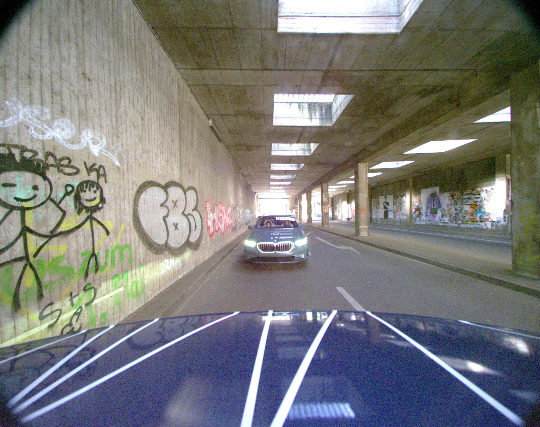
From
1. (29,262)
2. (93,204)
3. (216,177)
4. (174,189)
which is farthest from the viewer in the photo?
(216,177)

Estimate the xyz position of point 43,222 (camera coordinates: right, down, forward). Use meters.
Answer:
(-2.14, 0.07, 1.78)

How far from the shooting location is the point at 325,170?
1433 cm

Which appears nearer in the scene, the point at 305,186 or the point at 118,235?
the point at 118,235

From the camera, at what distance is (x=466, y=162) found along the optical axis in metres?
12.6

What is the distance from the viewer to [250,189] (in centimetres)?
2271

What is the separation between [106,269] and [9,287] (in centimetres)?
95

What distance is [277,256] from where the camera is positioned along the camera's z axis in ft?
16.3

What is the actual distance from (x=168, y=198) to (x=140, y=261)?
4.73ft

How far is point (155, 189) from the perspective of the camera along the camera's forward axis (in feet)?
11.7

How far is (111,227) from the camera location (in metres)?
2.57

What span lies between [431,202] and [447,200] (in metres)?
1.39

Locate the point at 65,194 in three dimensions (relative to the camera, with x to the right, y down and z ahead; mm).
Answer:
(-2165, -225, 1995)

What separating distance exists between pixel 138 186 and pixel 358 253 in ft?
23.9

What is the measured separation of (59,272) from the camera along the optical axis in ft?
6.29

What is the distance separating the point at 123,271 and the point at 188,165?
3.24m

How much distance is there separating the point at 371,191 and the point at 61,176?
27517 mm

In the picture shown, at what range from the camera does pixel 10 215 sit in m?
1.57

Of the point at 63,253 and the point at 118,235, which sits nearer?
the point at 63,253

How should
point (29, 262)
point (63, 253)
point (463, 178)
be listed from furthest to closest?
point (463, 178) → point (63, 253) → point (29, 262)

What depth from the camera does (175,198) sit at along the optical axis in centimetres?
429

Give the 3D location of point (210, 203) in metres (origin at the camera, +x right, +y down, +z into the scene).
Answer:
(-2.21, -0.43, 6.88)
